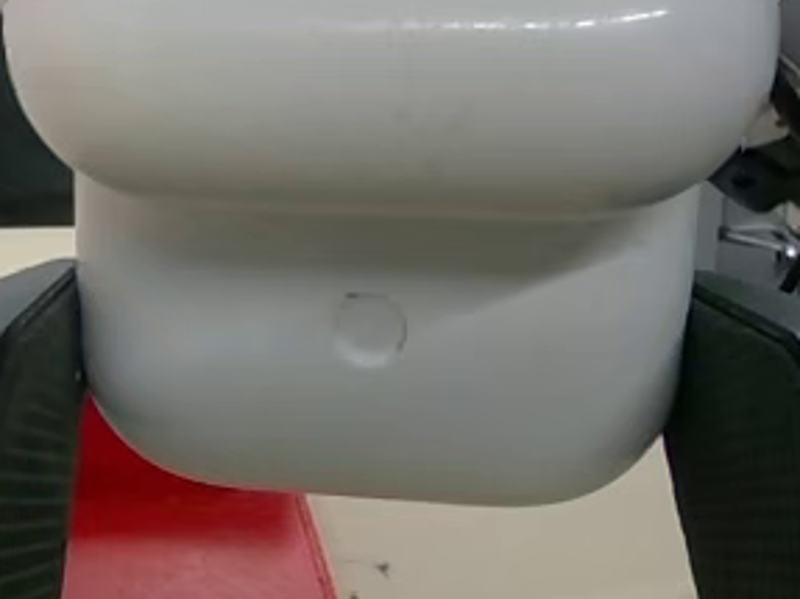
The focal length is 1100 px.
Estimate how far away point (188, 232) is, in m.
0.087
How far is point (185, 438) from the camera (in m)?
0.091
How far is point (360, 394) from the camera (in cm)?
8.7
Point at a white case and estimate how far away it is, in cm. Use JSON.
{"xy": [380, 174], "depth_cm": 7.6}
